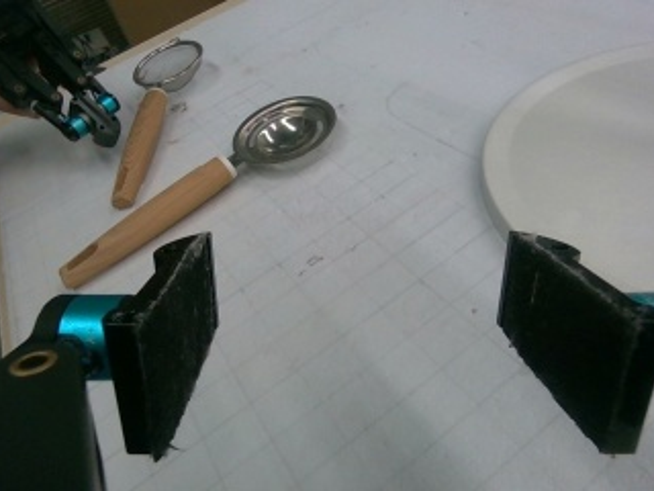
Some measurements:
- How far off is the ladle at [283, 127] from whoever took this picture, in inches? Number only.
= 12.1
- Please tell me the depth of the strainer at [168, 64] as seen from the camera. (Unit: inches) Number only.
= 18.1
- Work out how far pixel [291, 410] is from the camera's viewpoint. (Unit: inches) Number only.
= 7.2
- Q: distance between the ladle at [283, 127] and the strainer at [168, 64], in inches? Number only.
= 9.1
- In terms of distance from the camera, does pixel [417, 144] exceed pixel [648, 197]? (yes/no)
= Yes
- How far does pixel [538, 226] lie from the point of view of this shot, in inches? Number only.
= 8.0
